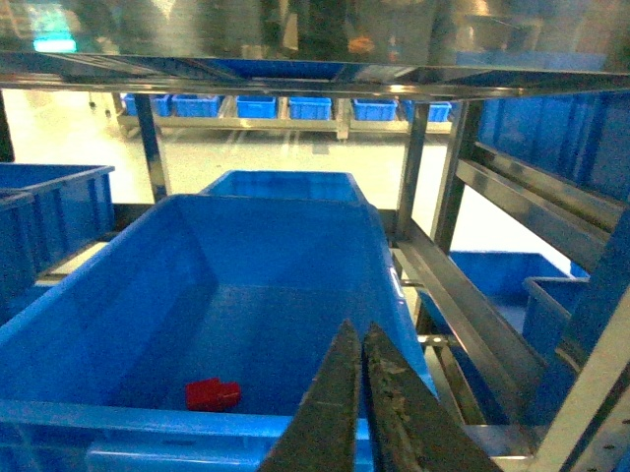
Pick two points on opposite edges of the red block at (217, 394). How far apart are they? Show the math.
True span ≈ 6.1 cm
Endpoints: (185, 394), (240, 394)
Span in the image = 240 - 185 = 55 px
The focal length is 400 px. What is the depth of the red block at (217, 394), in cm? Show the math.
Depth = focal length * true span / span in the image = 400 * 6.1 / 55 = 44.4 cm
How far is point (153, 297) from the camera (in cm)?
54.0
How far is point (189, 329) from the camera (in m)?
0.577
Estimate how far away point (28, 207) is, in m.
0.707
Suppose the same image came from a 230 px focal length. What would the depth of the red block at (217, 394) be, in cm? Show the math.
Depth = focal length * true span / span in the image = 230 * 6.1 / 55 = 25.5 cm
